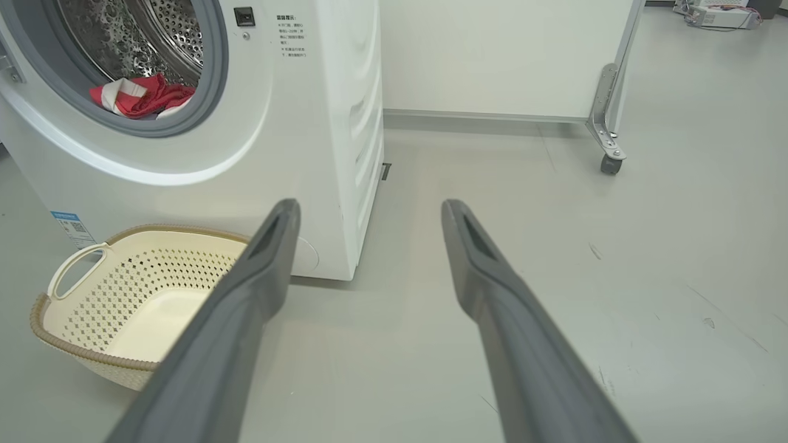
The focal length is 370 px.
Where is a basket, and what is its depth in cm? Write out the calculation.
Position in the image: (115, 322)
Edge pixels: (77, 359), (175, 226)
Apparent size = √((175 − 77)² + (359 − 226)²) = 165 px
True size ≈ 24.3 cm
Distance from the camera = focal length × true size / apparent size = 370 × 24.3 / 165 = 54.5 cm
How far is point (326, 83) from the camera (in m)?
0.430
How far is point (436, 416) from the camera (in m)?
0.494
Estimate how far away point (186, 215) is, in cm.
60.8
